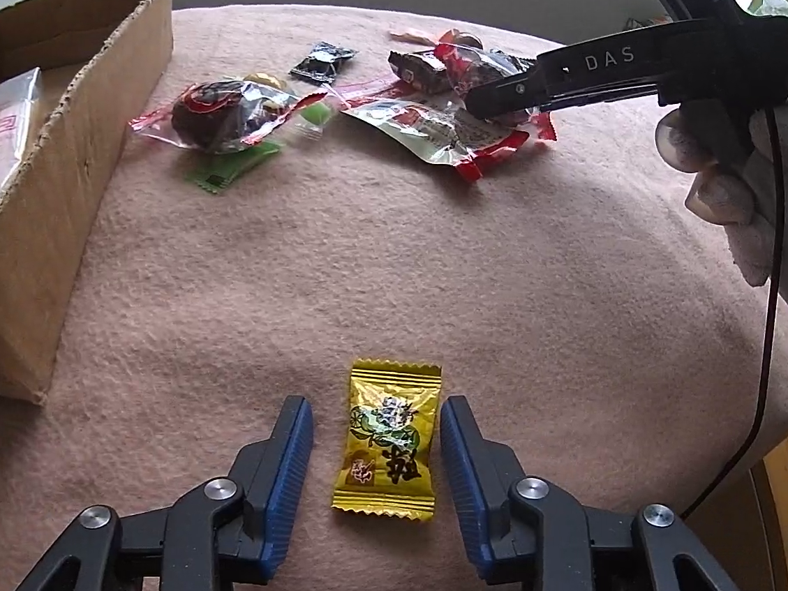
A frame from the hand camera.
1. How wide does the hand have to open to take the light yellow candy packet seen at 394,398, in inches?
My estimate is 0.9 in.
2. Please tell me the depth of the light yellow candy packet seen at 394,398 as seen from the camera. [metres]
Looks like 0.124 m.
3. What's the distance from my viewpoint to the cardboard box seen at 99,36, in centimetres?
Estimated at 20.7 cm.
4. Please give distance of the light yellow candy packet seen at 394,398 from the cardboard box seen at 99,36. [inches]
Roughly 11.6 in in a straight line.
